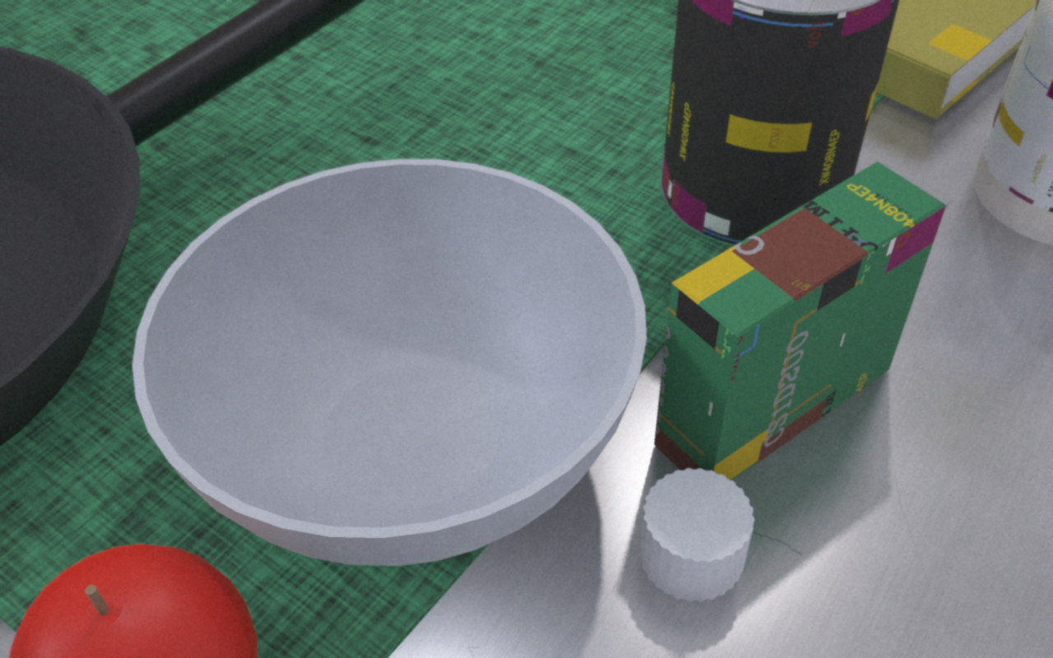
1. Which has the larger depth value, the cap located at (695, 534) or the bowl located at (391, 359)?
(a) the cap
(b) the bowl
b
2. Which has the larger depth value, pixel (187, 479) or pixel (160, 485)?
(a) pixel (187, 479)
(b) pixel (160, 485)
b
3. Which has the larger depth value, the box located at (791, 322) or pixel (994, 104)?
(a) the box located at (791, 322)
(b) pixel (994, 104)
b
